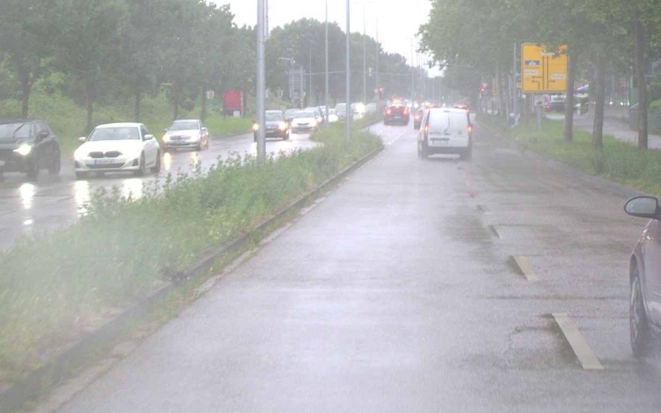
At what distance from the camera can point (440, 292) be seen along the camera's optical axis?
51.9ft

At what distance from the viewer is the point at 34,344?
988cm

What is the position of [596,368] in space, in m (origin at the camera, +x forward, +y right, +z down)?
(11.03, 1.59, 0.96)

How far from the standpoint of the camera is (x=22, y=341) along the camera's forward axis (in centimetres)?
999

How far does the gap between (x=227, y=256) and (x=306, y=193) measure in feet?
39.0

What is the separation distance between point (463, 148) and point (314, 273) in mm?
46315

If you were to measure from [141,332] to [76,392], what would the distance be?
2.38 meters

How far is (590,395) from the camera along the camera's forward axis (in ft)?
33.5

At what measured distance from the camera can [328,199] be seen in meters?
31.9

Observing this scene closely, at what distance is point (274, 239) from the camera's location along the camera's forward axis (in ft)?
70.7

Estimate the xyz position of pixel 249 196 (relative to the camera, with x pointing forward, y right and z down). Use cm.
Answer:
(2091, -92, -12)

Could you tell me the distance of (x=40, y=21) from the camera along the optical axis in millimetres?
62303

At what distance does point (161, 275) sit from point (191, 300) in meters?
0.74

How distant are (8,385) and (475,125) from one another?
54.6 meters

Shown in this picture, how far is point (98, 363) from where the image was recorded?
35.7 ft

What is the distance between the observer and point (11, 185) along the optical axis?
5070cm

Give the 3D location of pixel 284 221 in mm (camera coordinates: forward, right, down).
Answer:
(23379, -580, 184)
